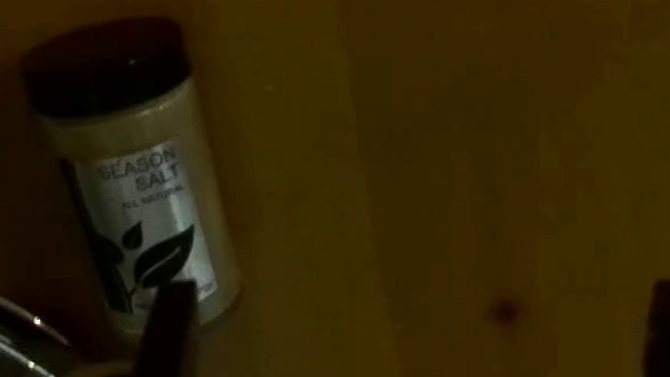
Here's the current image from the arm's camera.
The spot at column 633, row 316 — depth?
It's roughly 28.9 cm from the lens.

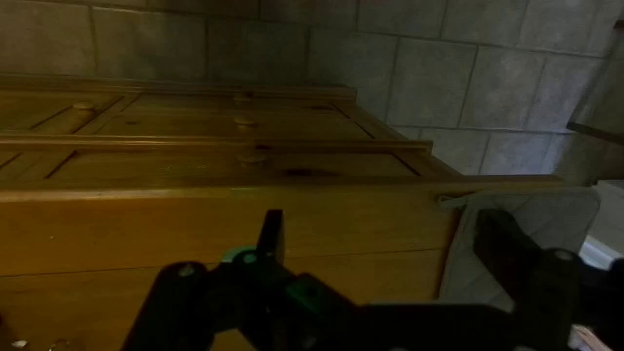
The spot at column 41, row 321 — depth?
It's roughly 36.9 cm from the lens.

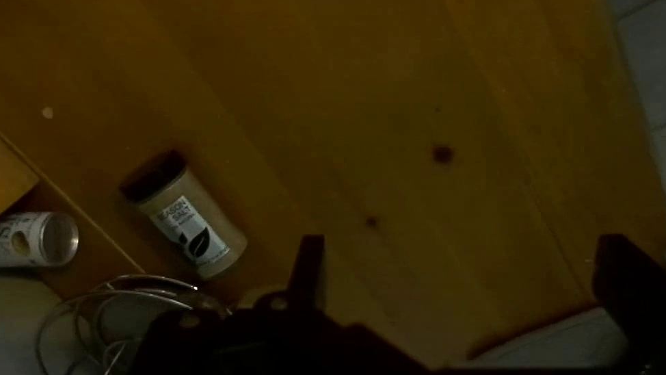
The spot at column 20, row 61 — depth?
It's roughly 34.6 cm from the lens.

